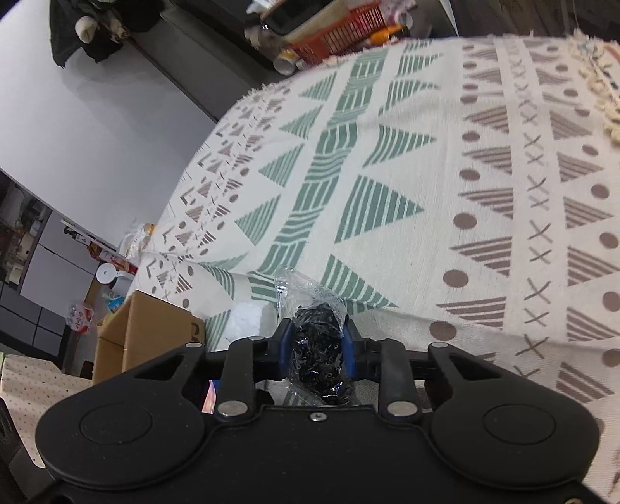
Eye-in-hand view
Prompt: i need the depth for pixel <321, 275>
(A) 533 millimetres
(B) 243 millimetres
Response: (B) 243 millimetres

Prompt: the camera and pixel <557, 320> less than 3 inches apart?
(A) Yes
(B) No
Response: (B) No

